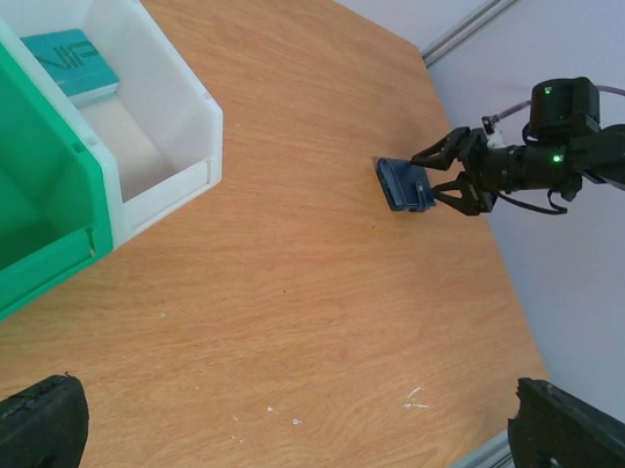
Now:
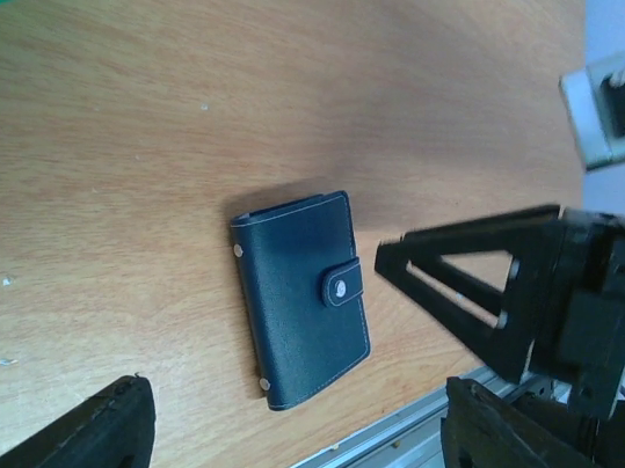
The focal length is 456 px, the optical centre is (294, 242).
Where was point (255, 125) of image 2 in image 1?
[200, 317]
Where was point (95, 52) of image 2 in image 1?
[92, 301]
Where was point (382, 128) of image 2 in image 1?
[299, 293]
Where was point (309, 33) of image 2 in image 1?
[228, 248]
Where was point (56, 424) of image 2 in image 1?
on the gripper
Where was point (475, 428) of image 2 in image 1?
on the gripper
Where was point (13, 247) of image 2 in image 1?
hidden
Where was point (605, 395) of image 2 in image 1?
moved
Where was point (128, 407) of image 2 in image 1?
on the gripper
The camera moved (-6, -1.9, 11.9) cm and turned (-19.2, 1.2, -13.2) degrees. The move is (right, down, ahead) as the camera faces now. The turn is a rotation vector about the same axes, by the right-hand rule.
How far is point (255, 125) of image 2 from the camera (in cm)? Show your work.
Match in image 1: (200, 317)
Lens distortion: small
Without the rotation = (200, 317) rotated by (19.2, -1.2, 13.2) degrees = (192, 139)
Disparity in x = 192 - 255 = -63 px
Pixels from centre = 192 - 294 = -102 px
Depth = (focal length × move right - pixels from centre × move ahead) / disparity = (456 × (-6) - (-102) × 11.9) / (-63) = (-2736 - (-1213.8)) / (-63) = -1522.2 / (-63) = 24.2 cm
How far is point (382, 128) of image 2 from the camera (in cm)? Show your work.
Match in image 1: (299, 293)
Lens distortion: small
Without the rotation = (299, 293) rotated by (19.2, -1.2, 13.2) degrees = (295, 138)
Disparity in x = 295 - 382 = -87 px
Pixels from centre = 295 - 294 = 1 px
Depth = (focal length × move right - pixels from centre × move ahead) / disparity = (456 × (-6) - 1 × 11.9) / (-87) = (-2736 - 11.9) / (-87) = -2747.9 / (-87) = 31.6 cm
